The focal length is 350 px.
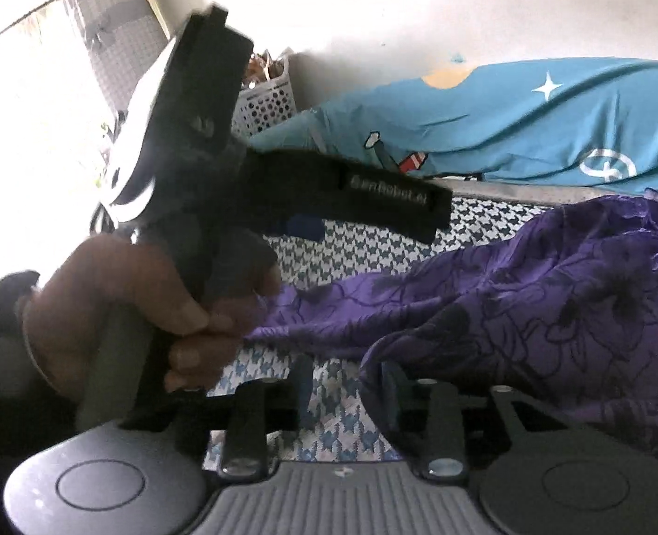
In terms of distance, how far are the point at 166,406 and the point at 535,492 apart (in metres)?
0.08

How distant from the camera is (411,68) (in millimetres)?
530

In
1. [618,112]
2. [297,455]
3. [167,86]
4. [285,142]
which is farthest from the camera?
[285,142]

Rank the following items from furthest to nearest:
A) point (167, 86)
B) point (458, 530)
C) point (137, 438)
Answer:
point (167, 86), point (137, 438), point (458, 530)

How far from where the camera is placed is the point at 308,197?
0.519ft

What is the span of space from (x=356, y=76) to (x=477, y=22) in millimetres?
287

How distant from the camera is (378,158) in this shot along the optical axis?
23.01 inches

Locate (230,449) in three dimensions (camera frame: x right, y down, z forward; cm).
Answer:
(-2.0, 3.5, 6.0)

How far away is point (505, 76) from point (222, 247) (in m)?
0.43

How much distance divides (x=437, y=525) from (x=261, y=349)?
291mm

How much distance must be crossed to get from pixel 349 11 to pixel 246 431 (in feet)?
2.33

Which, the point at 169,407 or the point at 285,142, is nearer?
the point at 169,407

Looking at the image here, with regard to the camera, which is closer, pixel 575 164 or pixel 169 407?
pixel 169 407

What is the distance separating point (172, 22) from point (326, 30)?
832mm

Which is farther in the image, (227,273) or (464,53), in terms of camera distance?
(464,53)

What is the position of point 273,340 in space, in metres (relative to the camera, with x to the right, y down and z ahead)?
(-0.050, 0.065, 0.307)

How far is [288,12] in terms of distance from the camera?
63.8 cm

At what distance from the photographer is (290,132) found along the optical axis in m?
0.67

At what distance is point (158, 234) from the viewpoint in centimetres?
13.3

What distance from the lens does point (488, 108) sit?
39.8 cm

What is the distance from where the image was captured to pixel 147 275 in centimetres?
12.0

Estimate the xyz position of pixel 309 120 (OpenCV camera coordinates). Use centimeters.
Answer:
(-4.3, -30.7, 68.1)

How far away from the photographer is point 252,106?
0.72 meters
